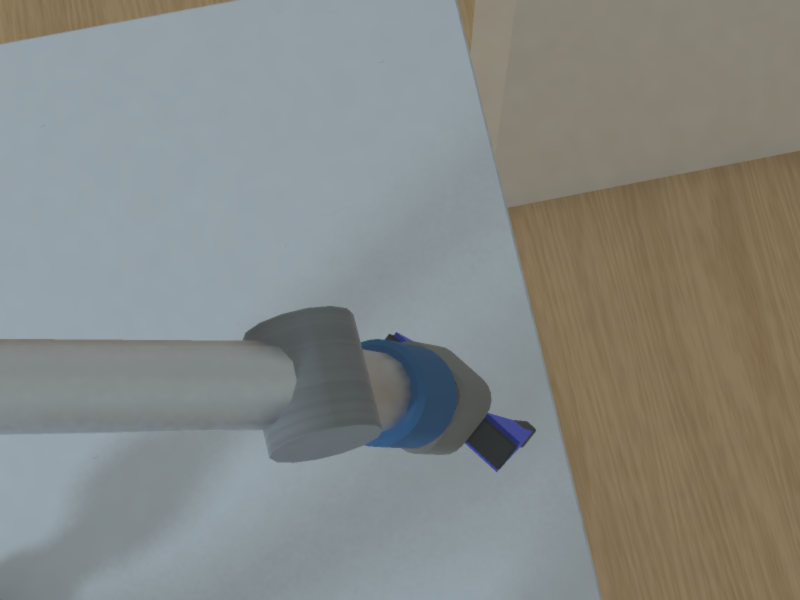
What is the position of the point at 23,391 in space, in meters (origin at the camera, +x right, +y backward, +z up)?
(-0.154, -0.740, -0.037)

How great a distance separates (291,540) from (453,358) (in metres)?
0.460

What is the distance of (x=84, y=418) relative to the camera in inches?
29.78

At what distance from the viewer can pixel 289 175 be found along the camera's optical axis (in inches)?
57.72

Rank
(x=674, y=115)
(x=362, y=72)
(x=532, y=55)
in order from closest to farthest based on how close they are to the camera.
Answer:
(x=362, y=72), (x=532, y=55), (x=674, y=115)

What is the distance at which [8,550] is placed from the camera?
1.372 meters

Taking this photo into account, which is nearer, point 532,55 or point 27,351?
point 27,351

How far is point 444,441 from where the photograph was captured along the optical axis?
3.064 feet

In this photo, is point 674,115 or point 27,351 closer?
point 27,351

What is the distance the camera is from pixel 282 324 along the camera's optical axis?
2.645ft

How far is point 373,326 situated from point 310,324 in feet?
2.040

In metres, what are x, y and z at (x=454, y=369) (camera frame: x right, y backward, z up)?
(0.028, -0.933, -0.036)

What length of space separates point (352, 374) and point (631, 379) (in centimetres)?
143.1

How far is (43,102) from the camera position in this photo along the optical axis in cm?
148.5

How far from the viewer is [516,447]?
956 mm

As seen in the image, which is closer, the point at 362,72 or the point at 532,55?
the point at 362,72

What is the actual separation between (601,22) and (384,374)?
1.028 m

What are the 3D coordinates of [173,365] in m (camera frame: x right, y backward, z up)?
(-0.097, -0.773, -0.028)

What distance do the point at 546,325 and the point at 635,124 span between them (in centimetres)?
28.6

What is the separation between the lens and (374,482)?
138.9 cm

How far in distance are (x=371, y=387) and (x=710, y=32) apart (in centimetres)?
116.3

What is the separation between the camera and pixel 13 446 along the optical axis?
4.583 feet

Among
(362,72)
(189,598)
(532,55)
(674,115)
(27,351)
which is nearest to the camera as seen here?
(27,351)
